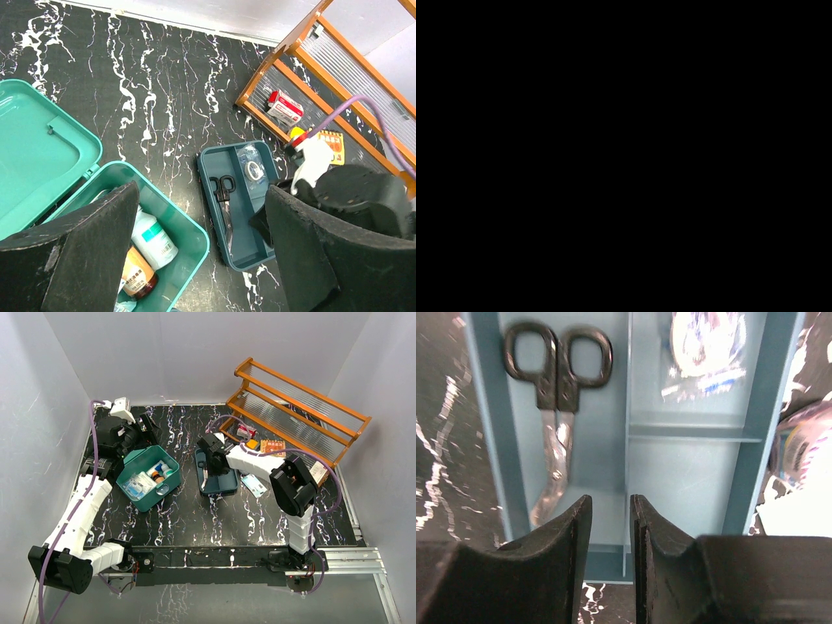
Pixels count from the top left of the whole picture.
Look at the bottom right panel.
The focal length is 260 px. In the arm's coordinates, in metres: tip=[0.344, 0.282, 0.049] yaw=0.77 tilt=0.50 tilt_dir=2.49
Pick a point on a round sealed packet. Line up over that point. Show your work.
Round sealed packet: pixel (708, 344)
Spot straight below the gripper: (614, 478)
Error right in the picture ≈ 0.050 m
Error up in the picture ≈ 0.083 m
Picture right, in the arm's axes = (cos(yaw), sin(yaw)) = (cos(0.77), sin(0.77)) = (0.718, 0.696)
Picture up, in the arm's axes = (-sin(yaw), cos(yaw)) = (-0.696, 0.718)
Move = error right × picture right + error up × picture up = 0.050 × (0.718, 0.696) + 0.083 × (-0.696, 0.718) = (-0.022, 0.094) m
Target = tip + move = (0.344, 0.282) + (-0.022, 0.094) = (0.322, 0.376) m
Distance to move = √((-0.022)² + 0.094²) = 0.097 m
Lined up already (within 0.02 m)? 0.097 ≥ 0.02, so no
